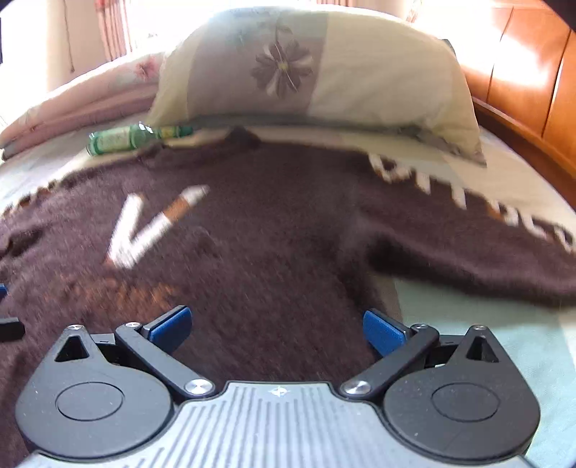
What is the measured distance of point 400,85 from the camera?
1.204ft

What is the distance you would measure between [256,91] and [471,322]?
465mm

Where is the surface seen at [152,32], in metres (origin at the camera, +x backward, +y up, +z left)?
(-1.697, 2.014, 1.187)

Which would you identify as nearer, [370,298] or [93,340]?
[93,340]

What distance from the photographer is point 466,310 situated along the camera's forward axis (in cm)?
16.7

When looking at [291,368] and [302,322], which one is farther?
[302,322]

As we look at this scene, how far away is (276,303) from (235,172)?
0.192m

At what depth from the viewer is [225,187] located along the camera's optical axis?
287mm

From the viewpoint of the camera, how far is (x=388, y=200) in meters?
0.252

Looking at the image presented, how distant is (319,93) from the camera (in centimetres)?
40.4

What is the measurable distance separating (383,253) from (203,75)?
0.457 metres

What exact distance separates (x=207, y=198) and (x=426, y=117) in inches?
15.79

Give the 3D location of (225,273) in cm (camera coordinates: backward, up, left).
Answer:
(-19.6, -2.0, 3.9)

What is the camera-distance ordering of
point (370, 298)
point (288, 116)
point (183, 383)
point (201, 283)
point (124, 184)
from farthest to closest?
point (288, 116) > point (124, 184) > point (201, 283) > point (370, 298) > point (183, 383)

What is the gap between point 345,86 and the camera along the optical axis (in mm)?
389

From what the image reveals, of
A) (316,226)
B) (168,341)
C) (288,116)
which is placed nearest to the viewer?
(168,341)

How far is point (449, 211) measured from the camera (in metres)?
0.244

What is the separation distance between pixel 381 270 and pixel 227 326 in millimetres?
119

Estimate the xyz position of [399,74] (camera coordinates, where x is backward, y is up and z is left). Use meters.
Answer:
(-0.360, 0.300, -0.209)

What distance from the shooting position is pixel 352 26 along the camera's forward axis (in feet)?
1.191

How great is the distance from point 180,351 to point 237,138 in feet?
0.991

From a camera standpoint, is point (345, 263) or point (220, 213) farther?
point (220, 213)

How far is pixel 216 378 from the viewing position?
139 millimetres
